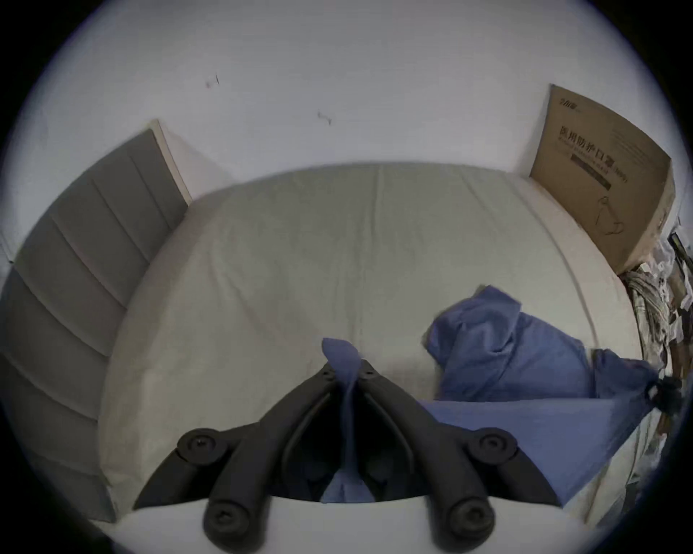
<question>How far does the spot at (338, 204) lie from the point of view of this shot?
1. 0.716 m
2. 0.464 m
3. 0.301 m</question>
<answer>2</answer>
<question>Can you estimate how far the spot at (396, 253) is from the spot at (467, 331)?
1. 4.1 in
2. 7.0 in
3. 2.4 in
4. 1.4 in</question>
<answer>2</answer>
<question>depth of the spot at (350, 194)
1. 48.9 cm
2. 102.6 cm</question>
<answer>1</answer>
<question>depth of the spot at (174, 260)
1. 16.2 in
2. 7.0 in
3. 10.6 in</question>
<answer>1</answer>
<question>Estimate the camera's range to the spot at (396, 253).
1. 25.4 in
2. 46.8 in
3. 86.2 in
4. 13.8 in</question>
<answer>4</answer>
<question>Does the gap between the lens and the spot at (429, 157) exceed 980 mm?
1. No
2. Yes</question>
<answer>1</answer>
